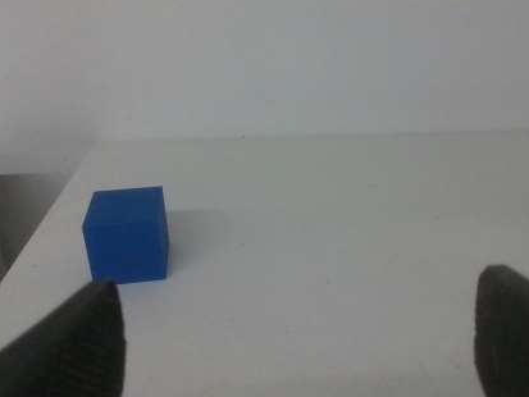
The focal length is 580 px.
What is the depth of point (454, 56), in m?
0.62
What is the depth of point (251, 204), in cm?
52.6
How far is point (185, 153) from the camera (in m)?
0.64
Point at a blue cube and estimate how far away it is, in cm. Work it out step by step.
Position in the image: (124, 223)
Endpoints: (121, 190), (130, 282)
Size in pixels = sqrt((130 - 121)^2 + (282 - 190)^2) = 92 px
Actual size ≈ 6.8 cm
Depth = focal length * actual size / size in pixels = 580 * 6.8 / 92 = 42.9 cm
